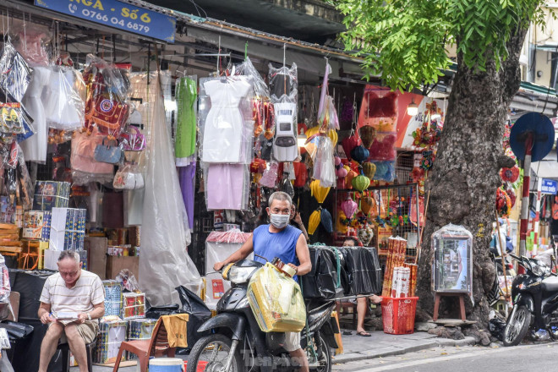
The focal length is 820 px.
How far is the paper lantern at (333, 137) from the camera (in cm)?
1277.3
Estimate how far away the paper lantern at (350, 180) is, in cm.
1375.8
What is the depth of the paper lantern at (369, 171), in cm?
1417.2
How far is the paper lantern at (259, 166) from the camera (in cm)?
1172.7
